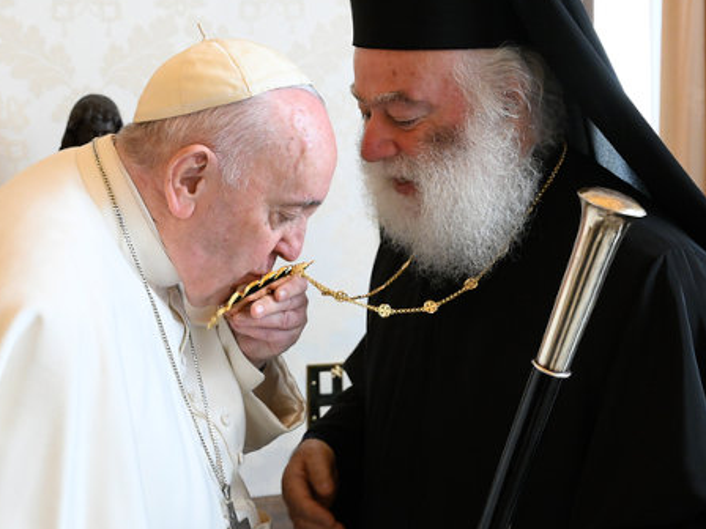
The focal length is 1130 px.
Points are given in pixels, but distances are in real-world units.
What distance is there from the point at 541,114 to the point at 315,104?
0.39 meters

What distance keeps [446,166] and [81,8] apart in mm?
1428

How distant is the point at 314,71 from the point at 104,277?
1608 mm

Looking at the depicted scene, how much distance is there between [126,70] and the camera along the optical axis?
2.98 metres

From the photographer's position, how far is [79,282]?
62.8 inches

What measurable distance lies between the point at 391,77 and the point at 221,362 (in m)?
0.59

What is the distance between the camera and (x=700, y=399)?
1.57 m

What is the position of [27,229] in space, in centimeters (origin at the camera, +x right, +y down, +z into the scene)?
(-48, -5, 164)

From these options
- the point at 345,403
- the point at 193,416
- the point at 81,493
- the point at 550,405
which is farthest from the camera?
the point at 345,403

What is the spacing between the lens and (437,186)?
1911 millimetres

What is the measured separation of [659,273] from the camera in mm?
1660

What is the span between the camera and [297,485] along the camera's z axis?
2073 mm

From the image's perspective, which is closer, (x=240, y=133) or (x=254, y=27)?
(x=240, y=133)

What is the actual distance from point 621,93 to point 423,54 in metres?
0.35

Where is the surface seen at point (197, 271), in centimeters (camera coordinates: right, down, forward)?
(-25, 1, 183)

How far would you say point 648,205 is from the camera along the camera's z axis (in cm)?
186

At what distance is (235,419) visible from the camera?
2033 mm

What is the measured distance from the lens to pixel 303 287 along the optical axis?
6.61ft

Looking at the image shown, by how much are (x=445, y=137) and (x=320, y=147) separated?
24 cm

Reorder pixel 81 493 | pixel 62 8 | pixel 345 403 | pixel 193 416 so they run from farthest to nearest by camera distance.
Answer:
pixel 62 8 → pixel 345 403 → pixel 193 416 → pixel 81 493

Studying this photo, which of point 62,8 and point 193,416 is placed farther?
point 62,8

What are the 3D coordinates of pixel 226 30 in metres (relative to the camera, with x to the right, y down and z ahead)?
(-0.34, -0.63, 3.06)

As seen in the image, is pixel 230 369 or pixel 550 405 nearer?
pixel 550 405
